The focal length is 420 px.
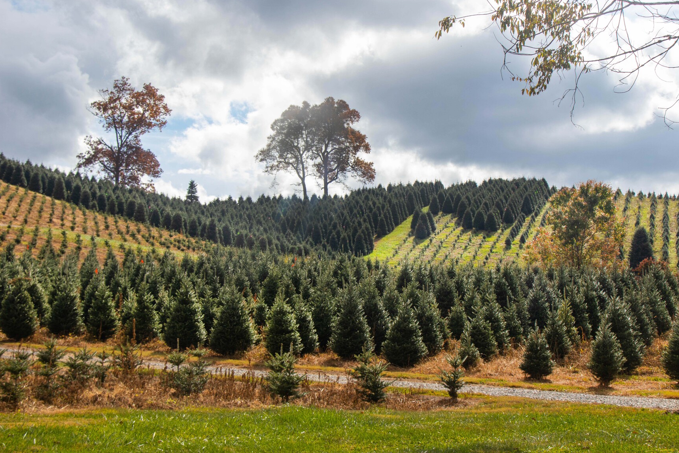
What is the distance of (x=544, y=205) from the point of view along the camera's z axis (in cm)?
7691

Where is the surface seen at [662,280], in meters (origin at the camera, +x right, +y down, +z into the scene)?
(27.18, 4.55, 35.84)

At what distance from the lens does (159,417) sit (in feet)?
29.2

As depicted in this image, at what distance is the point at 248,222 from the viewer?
67.0 m

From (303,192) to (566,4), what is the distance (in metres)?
60.0

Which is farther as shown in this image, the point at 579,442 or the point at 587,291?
the point at 587,291

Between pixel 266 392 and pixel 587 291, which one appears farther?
pixel 587 291

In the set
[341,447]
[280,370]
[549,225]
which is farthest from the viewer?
[549,225]

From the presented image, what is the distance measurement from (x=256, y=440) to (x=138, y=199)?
52449 mm

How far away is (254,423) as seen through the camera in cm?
895

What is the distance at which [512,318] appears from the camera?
23859 mm

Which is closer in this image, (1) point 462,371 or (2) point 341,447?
(2) point 341,447

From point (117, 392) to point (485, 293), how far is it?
20.9 meters

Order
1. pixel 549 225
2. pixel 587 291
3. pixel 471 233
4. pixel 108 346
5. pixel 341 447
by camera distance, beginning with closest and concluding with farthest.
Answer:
pixel 341 447 < pixel 108 346 < pixel 587 291 < pixel 549 225 < pixel 471 233

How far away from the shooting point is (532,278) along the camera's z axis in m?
36.0

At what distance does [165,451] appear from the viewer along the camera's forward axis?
22.6 ft

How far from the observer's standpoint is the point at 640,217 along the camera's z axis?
70.9m

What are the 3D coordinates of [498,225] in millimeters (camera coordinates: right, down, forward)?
(24237, -123, 64747)

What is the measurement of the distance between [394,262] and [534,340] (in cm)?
3572

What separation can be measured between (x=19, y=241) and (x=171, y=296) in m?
18.1

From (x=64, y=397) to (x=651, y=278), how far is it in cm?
3847

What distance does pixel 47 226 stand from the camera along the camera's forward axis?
4094cm

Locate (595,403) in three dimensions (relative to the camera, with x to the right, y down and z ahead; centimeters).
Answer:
(823, 569, 1371)
